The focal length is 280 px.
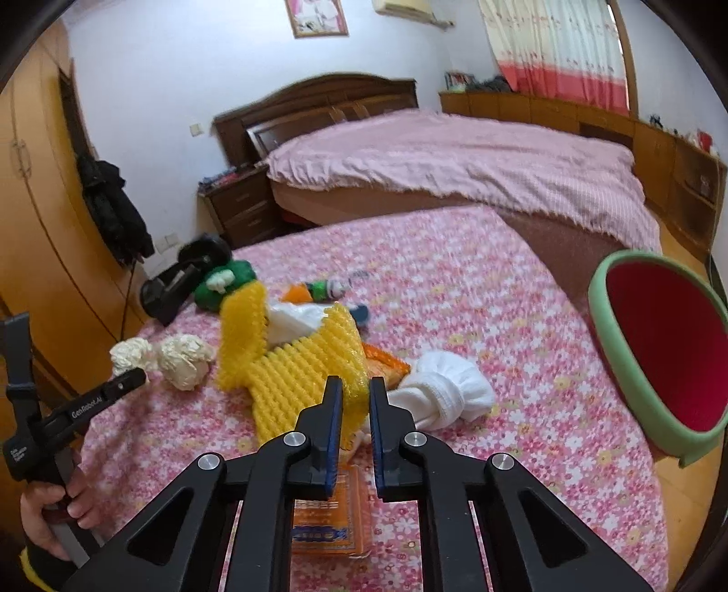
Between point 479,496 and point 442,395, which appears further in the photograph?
point 442,395

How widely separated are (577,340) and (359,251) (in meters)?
0.277

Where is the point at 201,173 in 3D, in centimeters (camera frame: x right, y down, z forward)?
(-110.1, -97.6, 159.1)

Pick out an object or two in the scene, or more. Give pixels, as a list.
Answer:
- red bin [669,360]

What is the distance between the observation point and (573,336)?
0.608 ft

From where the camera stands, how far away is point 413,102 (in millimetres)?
2310

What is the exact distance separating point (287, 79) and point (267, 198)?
108.2 centimetres

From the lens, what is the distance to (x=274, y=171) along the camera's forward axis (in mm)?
1524

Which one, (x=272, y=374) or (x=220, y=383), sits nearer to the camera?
(x=272, y=374)

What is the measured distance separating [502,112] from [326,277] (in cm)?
316.5

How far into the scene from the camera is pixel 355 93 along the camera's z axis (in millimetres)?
1950

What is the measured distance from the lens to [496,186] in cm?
67.0

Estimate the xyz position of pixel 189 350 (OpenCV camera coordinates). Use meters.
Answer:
(-0.153, 0.035, 0.223)

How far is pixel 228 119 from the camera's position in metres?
1.493

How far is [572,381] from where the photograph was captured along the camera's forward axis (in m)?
0.160

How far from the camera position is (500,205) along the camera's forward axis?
645mm

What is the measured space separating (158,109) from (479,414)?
2.242m
